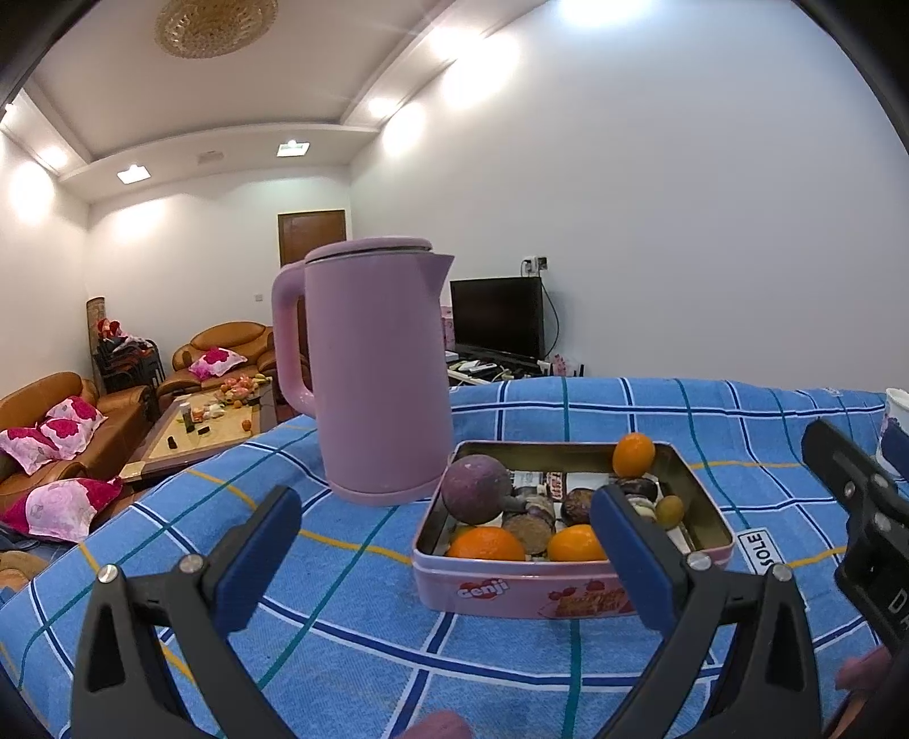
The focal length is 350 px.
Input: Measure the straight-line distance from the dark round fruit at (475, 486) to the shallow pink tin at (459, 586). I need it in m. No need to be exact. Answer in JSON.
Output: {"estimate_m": 0.07}
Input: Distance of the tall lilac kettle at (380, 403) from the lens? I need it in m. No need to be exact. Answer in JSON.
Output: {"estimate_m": 0.28}
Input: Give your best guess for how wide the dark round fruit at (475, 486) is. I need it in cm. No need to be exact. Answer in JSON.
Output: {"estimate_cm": 4}
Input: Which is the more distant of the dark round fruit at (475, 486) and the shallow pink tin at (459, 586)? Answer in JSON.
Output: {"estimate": "dark round fruit"}
